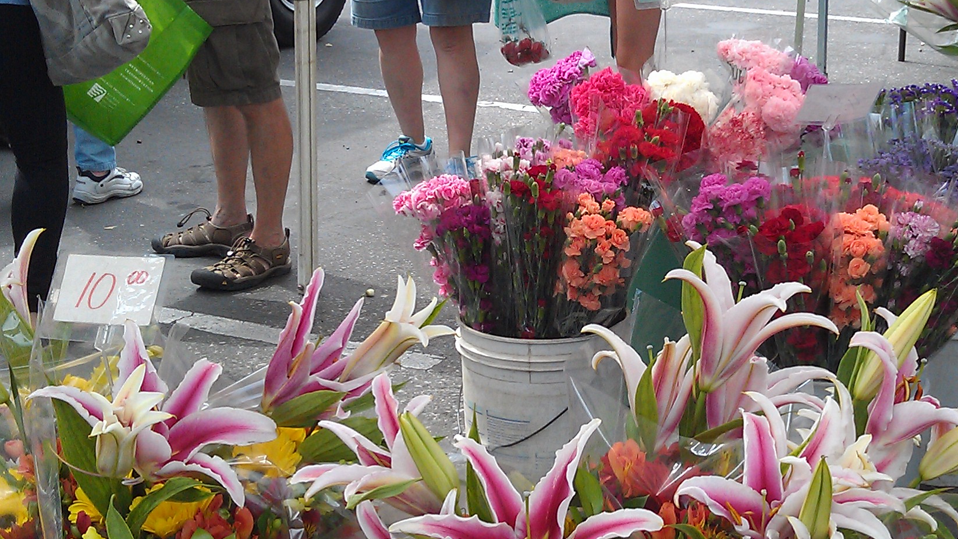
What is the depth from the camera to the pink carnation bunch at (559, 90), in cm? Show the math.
Edge pixels: (587, 48), (555, 123)
Actual size across the view: about 19.5 cm
Apparent size = sqrt((587 - 555)^2 + (123 - 48)^2) = 82 px
Focal length: about 1580 px
Depth = focal length * actual size / apparent size = 1580 * 19.5 / 82 = 375.7 cm
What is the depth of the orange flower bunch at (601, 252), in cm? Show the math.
Edge pixels: (635, 207), (586, 310)
Actual size across the view: about 23.5 cm
Apparent size = sqrt((635 - 586)^2 + (310 - 207)^2) = 114 px
Depth = focal length * actual size / apparent size = 1580 * 23.5 / 114 = 325.7 cm
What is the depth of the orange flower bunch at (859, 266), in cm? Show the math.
Edge pixels: (861, 206), (856, 327)
Actual size across the view: about 22.6 cm
Apparent size = sqrt((861 - 856)^2 + (327 - 206)^2) = 121 px
Depth = focal length * actual size / apparent size = 1580 * 22.6 / 121 = 295.1 cm
